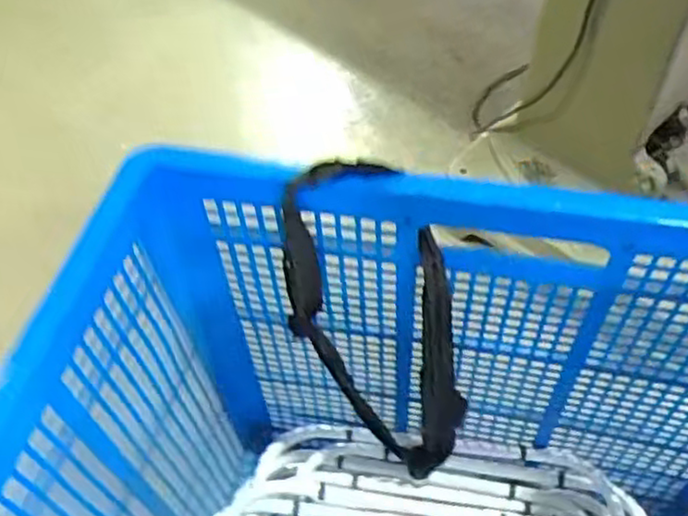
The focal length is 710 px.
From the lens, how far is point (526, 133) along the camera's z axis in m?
1.375

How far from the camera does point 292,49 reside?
2.117 m

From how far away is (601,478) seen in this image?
0.917 metres

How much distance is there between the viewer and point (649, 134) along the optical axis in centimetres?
119.4

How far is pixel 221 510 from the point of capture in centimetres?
90.8

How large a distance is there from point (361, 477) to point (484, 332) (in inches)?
12.86

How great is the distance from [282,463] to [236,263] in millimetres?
358

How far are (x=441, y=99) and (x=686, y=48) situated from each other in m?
0.652

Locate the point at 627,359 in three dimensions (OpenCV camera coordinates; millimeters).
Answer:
(288, 103, 720)

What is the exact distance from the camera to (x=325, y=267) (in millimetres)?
679

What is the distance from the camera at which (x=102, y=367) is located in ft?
1.899

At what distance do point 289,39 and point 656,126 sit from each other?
4.012ft

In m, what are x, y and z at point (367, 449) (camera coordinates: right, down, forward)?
(0.031, 0.256, 0.947)

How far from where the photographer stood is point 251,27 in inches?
79.22

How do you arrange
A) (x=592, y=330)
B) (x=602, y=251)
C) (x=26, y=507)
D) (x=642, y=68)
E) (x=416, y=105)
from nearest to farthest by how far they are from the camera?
(x=26, y=507) < (x=602, y=251) < (x=592, y=330) < (x=642, y=68) < (x=416, y=105)

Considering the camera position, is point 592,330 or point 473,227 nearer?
point 473,227

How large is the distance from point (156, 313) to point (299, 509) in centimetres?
36.6

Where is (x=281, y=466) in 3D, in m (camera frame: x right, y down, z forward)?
(-0.083, 0.278, 0.946)

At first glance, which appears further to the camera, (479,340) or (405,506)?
(405,506)

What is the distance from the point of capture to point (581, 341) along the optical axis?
713 millimetres

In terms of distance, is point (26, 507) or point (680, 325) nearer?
point (26, 507)

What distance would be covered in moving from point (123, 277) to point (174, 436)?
0.243m

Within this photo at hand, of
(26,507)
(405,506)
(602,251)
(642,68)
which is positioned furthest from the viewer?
(642,68)
